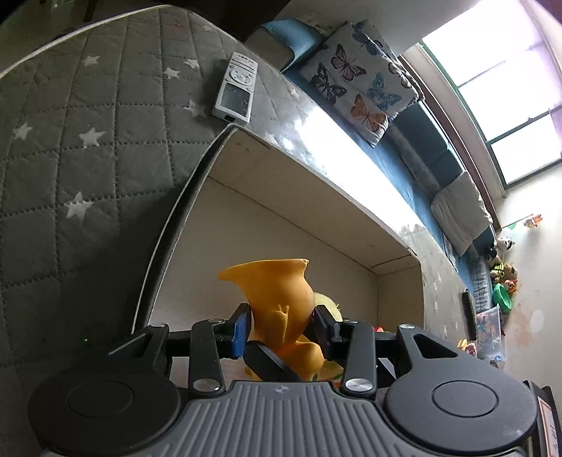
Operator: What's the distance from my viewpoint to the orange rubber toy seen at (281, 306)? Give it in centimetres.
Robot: ~12.7 cm
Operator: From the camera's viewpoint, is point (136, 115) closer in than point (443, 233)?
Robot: yes
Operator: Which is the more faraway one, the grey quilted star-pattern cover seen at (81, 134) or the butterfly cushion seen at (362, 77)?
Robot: the butterfly cushion
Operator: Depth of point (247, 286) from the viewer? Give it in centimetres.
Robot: ~13.5 cm
